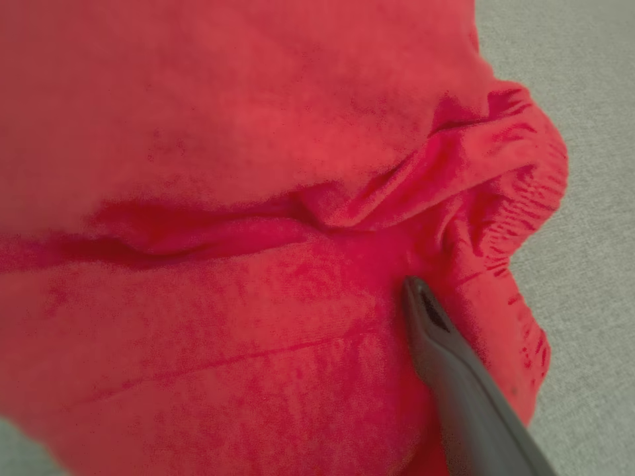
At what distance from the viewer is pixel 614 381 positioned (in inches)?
4.01

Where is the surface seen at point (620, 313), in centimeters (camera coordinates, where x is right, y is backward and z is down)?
(11.7, -11.2, 2.9)

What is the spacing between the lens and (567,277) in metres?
0.116

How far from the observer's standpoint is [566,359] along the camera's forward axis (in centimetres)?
10.3

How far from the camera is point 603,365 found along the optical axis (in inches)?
4.07

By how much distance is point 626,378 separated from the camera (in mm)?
102

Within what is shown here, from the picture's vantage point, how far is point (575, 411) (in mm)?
96

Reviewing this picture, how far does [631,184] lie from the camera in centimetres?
13.3

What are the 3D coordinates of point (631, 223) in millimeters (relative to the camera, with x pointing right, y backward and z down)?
(134, -127, -7)

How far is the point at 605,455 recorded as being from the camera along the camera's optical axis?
3.62 inches

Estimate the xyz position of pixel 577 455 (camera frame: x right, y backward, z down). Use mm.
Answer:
(84, -91, 71)

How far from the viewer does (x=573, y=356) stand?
4.09 inches
